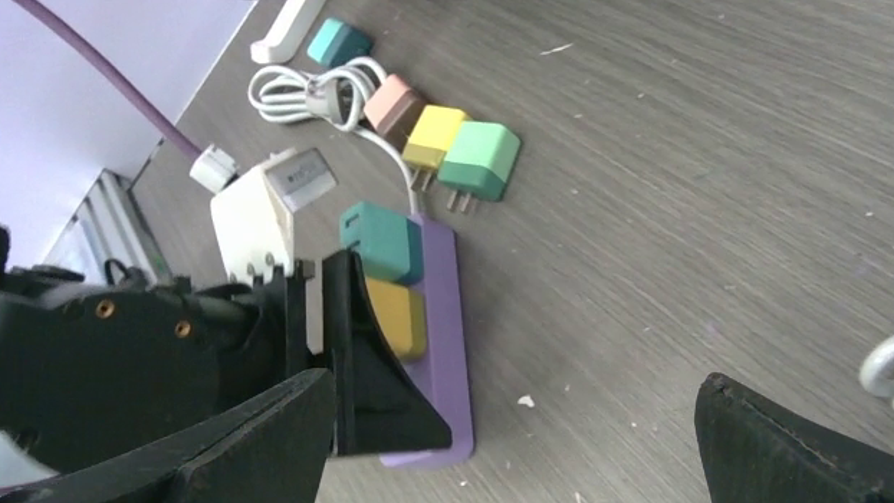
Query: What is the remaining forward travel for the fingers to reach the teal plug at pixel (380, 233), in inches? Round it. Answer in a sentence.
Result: Along where the gripper points, the separation between its tips and the teal plug at pixel (380, 233) is 7 inches.
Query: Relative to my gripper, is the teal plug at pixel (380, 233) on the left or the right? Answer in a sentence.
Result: The teal plug at pixel (380, 233) is positioned to the gripper's left.
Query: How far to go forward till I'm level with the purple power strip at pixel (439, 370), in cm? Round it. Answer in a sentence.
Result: The forward distance from the fingertips along the approach axis to the purple power strip at pixel (439, 370) is 13 centimetres.
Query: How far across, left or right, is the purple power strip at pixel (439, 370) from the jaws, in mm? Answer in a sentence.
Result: Compared with the fingertips, the purple power strip at pixel (439, 370) sits off to the side by 46 millimetres left.
